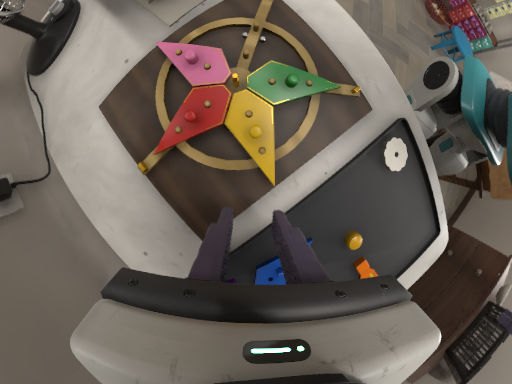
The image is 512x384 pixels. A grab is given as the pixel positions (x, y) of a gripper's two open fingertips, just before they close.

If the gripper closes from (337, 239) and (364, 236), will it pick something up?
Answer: Yes

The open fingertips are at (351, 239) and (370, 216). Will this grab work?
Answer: No

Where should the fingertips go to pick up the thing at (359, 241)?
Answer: [[341, 249], [361, 227]]

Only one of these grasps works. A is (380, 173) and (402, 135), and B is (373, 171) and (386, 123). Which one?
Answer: A

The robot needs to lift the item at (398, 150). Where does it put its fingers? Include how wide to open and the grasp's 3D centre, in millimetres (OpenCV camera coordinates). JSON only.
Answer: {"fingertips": [[390, 176], [393, 131]], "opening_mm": 77, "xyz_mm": [231, -64, 276]}

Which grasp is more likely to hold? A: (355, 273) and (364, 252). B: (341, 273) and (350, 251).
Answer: A

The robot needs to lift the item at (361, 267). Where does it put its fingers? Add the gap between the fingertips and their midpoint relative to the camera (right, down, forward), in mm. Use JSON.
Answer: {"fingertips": [[349, 271], [369, 255]], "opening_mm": 47, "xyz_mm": [194, 134, 320]}

